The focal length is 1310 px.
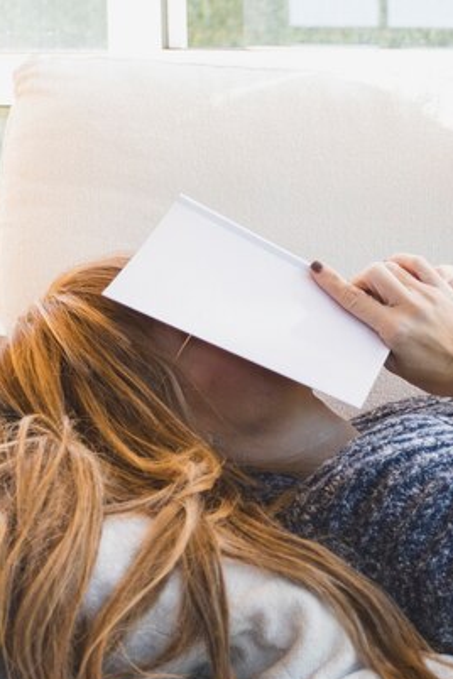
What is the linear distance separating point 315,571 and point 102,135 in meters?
0.61

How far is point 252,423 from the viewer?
1.12 metres

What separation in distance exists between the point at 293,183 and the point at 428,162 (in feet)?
0.47

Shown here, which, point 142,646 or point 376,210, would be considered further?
point 376,210

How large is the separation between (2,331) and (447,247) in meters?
0.47

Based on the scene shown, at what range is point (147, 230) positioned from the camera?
4.33 feet

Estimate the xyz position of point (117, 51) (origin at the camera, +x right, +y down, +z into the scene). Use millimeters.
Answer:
(-171, -453, 2056)

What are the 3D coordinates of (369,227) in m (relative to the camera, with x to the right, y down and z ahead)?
(0.15, -0.11, 1.32)

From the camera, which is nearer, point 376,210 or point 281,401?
point 281,401

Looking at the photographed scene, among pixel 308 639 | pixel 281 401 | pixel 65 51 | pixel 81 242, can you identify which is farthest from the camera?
pixel 65 51

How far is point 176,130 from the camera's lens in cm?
135

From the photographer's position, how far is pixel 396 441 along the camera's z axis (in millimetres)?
1015

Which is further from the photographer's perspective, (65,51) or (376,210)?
(65,51)

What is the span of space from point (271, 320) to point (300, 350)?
0.03 m

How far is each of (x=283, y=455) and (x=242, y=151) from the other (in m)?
0.36

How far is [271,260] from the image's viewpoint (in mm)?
1066

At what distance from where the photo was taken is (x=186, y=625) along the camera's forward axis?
34.6 inches

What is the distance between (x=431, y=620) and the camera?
3.08 feet

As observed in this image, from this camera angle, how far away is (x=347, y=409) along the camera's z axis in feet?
4.29

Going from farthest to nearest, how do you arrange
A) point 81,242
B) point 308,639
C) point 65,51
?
point 65,51
point 81,242
point 308,639

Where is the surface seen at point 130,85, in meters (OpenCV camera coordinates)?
(-0.10, -0.27, 1.38)

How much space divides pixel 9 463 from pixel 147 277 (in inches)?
7.6

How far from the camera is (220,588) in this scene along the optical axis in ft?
2.86
